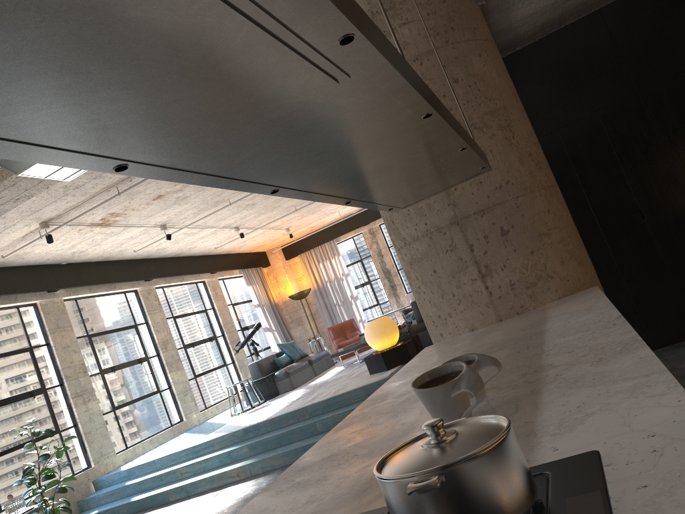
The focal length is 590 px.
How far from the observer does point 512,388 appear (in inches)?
61.6

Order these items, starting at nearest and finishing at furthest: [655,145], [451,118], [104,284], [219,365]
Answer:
[451,118] < [655,145] < [104,284] < [219,365]

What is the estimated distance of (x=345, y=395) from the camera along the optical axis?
23.1 ft

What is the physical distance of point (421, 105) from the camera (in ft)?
4.80

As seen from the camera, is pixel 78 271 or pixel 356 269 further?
pixel 356 269

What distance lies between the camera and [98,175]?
634 cm

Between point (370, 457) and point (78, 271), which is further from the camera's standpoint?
point (78, 271)

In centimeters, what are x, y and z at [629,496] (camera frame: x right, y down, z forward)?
(36, 30, 74)

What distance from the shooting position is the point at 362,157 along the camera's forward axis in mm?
1747

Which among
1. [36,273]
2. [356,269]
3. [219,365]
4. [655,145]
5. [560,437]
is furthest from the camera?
[356,269]

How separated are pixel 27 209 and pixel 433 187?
5380mm

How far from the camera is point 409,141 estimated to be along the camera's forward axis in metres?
1.78

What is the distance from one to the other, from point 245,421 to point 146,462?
1421 millimetres

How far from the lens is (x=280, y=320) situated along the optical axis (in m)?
14.8

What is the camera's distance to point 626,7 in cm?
527

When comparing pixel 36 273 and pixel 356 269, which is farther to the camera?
pixel 356 269

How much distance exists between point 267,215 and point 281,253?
13.9 feet

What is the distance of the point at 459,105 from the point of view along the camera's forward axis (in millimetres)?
3319

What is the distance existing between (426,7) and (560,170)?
269 cm

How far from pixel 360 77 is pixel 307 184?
2.26 feet

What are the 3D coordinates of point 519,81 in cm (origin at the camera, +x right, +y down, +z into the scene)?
(167, -165, 559)

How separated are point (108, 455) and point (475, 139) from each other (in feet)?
25.6

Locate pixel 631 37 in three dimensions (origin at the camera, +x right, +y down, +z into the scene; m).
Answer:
(2.56, -1.94, 5.26)
